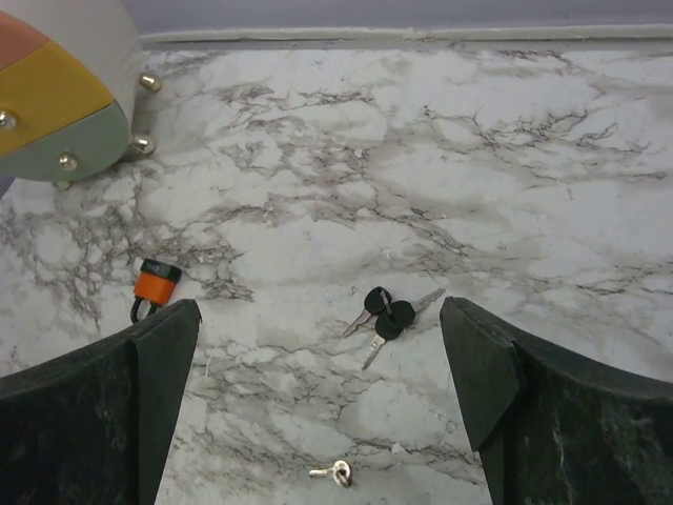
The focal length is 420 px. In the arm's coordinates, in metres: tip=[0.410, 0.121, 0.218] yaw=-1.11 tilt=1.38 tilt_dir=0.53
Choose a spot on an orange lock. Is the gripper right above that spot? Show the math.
Orange lock: at (158, 279)
Where the gripper would land: (420, 393)
Offset right in the picture ≈ -0.259 m
Offset up in the picture ≈ 0.130 m
Picture right, in the arm's axes = (cos(yaw), sin(yaw)) = (cos(-1.11), sin(-1.11)) = (0.445, -0.896)
Picture up, in the arm's axes = (-sin(yaw), cos(yaw)) = (0.896, 0.445)
Move = offset right × picture right + offset up × picture up = -0.259 × (0.445, -0.896) + 0.130 × (0.896, 0.445) = (0.001, 0.290) m
Goal = tip + move = (0.410, 0.121) + (0.001, 0.290) = (0.411, 0.411) m
Length of the move = √(0.001² + 0.290²) = 0.290 m
Lined up (within 0.02 m)? 0.290 ≥ 0.02, so no
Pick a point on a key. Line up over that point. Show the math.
Key: at (380, 299)
Where the gripper would land: (420, 393)
Offset right in the picture ≈ -0.024 m
Offset up in the picture ≈ 0.078 m
Picture right, in the arm's axes = (cos(yaw), sin(yaw)) = (cos(-1.11), sin(-1.11)) = (0.445, -0.896)
Picture up, in the arm's axes = (-sin(yaw), cos(yaw)) = (0.896, 0.445)
Move = offset right × picture right + offset up × picture up = -0.024 × (0.445, -0.896) + 0.078 × (0.896, 0.445) = (0.059, 0.056) m
Goal = tip + move = (0.410, 0.121) + (0.059, 0.056) = (0.469, 0.177) m
Length of the move = √(0.059² + 0.056²) = 0.081 m
Lined up before the move (within 0.02 m)? 0.081 ≥ 0.02, so no
